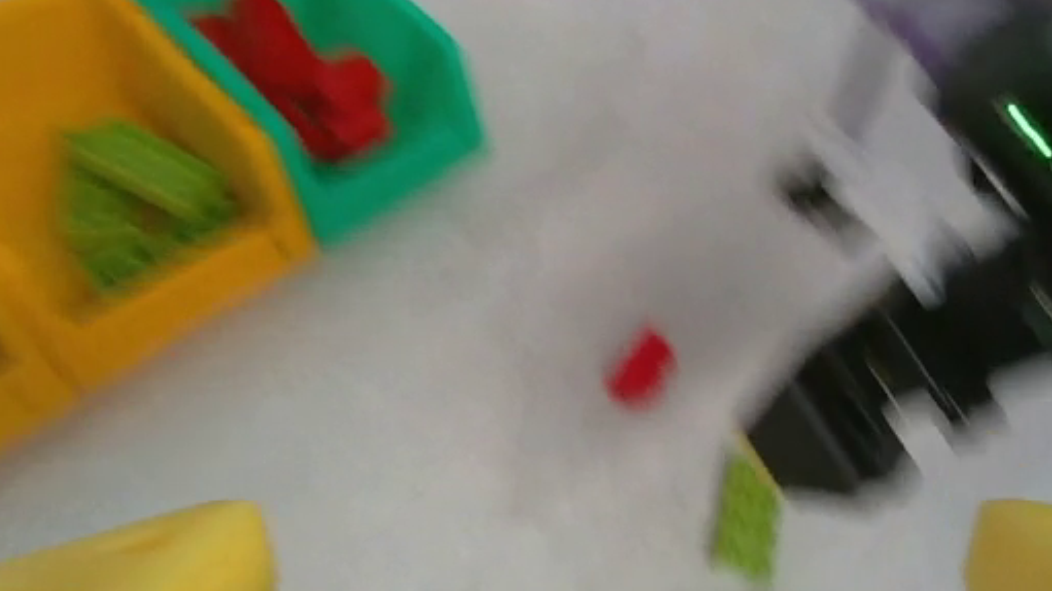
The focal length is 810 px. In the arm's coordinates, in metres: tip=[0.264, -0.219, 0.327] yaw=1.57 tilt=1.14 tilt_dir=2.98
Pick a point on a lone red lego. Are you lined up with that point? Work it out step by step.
Lone red lego: at (637, 367)
Going straight down, the gripper lands: below the picture
Gap right in the picture ≈ 0.102 m
Gap up in the picture ≈ 0.181 m
Picture right, in the arm's axes = (cos(yaw), sin(yaw)) = (cos(1.57), sin(1.57)) = (0.001, 1.000)
Picture up, in the arm's axes = (-sin(yaw), cos(yaw)) = (-1.000, 0.001)
Move = gap right · picture right + gap up · picture up = 0.102 · (0.001, 1.000) + 0.181 · (-1.000, 0.001) = (-0.181, 0.102) m
Goal = tip + move = (0.264, -0.219) + (-0.181, 0.102) = (0.083, -0.117) m
Distance to move = √((-0.181)² + 0.102²) = 0.208 m
Lined up (within 0.02 m)? 0.208 ≥ 0.02, so no
